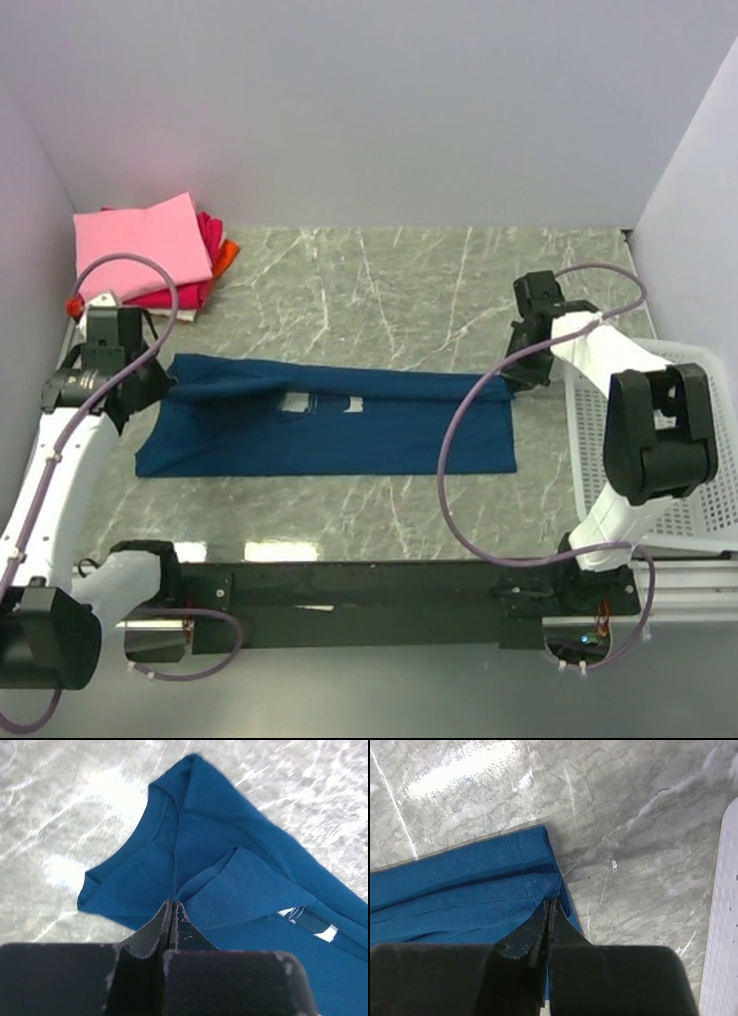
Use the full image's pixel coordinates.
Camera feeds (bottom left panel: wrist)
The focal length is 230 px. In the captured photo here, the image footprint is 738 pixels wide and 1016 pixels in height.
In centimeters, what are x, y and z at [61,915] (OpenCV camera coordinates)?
(-15.4, 4.6, 28.3)

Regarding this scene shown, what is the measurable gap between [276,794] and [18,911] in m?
0.368

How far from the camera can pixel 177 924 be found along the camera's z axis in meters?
0.102

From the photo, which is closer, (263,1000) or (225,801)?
(263,1000)

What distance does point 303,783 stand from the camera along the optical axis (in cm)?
31.3

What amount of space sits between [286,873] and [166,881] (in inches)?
6.76

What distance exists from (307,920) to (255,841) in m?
0.159

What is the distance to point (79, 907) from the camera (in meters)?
0.276

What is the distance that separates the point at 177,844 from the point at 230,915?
0.117 meters

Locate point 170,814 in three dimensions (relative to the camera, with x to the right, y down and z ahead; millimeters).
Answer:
(-16, -81, 284)

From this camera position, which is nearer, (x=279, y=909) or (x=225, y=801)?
(x=225, y=801)

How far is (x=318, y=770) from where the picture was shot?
0.314m

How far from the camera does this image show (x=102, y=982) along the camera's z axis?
0.031 meters

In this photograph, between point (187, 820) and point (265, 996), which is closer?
point (265, 996)

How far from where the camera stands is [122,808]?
27.5 centimetres

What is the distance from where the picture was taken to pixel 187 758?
274 millimetres

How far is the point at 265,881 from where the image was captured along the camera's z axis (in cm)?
31.0
